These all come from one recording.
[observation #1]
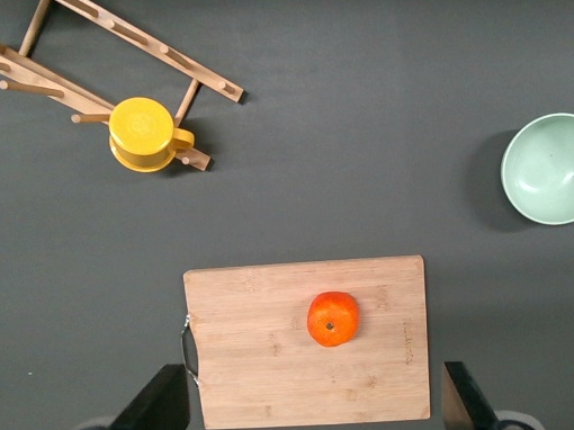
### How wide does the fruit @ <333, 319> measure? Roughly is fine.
~7 centimetres

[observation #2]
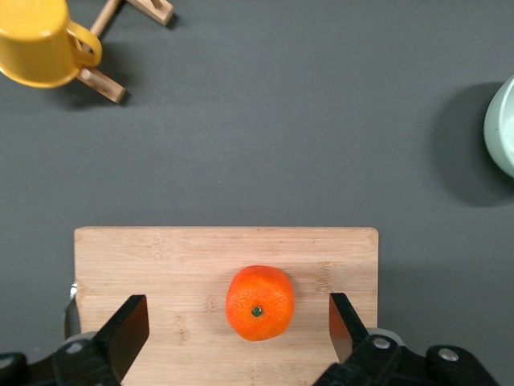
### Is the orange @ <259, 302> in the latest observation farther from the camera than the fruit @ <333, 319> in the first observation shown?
No

